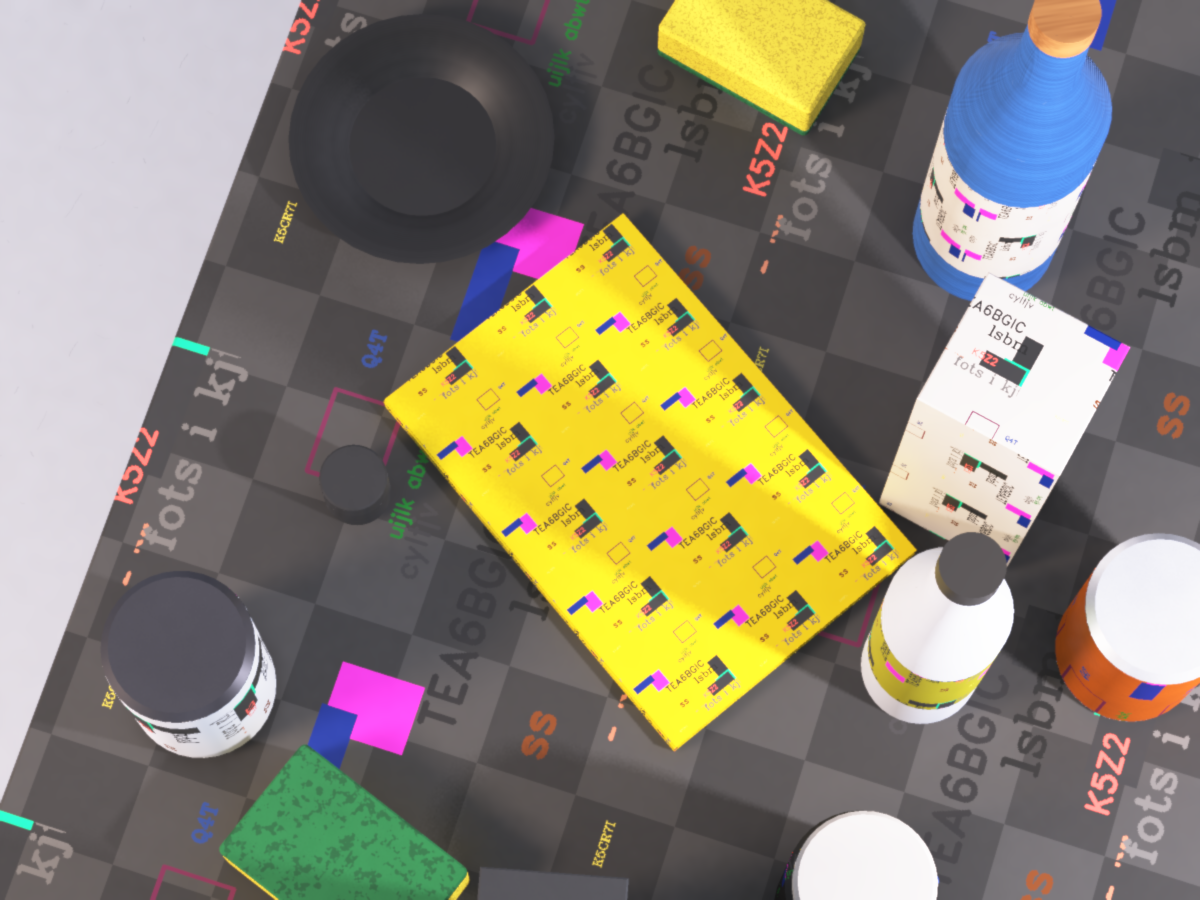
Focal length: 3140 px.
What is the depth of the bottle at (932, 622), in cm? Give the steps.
Physical size ≈ 5.8 cm
Edges: (884, 598), (996, 654)
Size in pixels = √((996 - 884)² + (654 - 598)²) = 125 px
Distance from the camera = focal length · physical size / size in pixels = 3140 · 5.8 / 125 = 145.7 cm
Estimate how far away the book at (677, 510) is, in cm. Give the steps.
Physical size ≈ 23.7 cm
Edges: (506, 305), (795, 651)
Size in pixels = √((795 - 506)² + (651 - 305)²) = 451 px
Distance from the camera = focal length · physical size / size in pixels = 3140 · 23.7 / 451 = 165.0 cm
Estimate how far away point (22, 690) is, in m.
2.368
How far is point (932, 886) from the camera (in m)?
1.460
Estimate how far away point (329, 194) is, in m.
1.659
